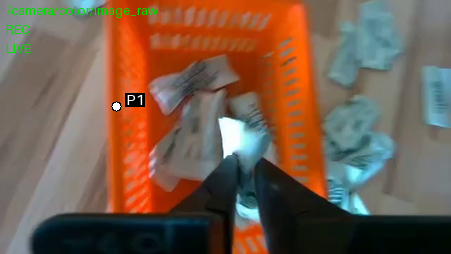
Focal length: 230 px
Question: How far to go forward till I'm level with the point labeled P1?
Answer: 0.008 m

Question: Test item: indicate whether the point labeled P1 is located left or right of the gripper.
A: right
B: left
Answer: B

